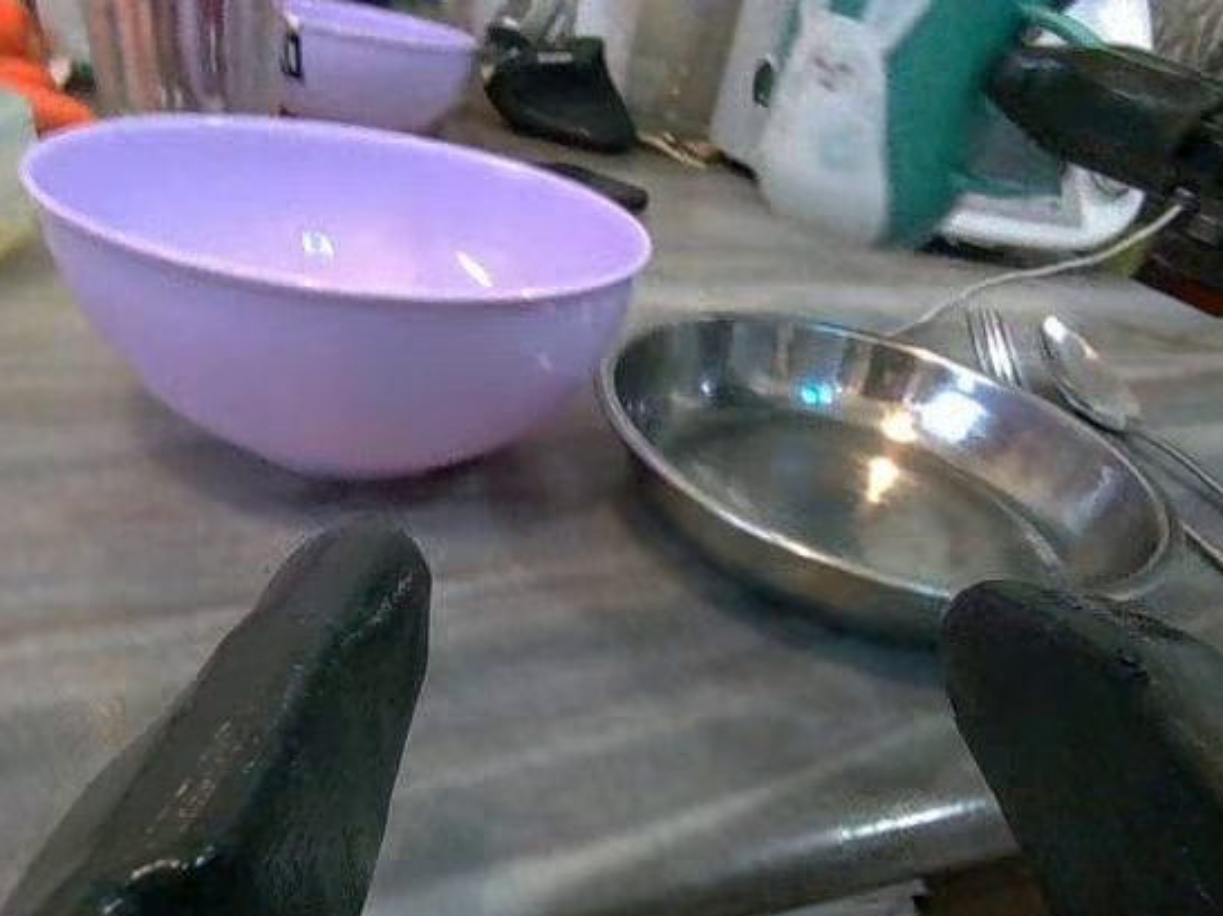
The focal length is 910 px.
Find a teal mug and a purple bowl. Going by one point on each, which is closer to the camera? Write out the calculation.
Teal mug: pixel (879, 88), depth: about 27.9 cm
Purple bowl: pixel (366, 303), depth: about 17.2 cm
Comparison: 17.2 < 27.9
Closer: purple bowl
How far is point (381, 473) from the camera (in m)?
0.219
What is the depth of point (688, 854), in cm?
15.7
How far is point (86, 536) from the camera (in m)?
0.192
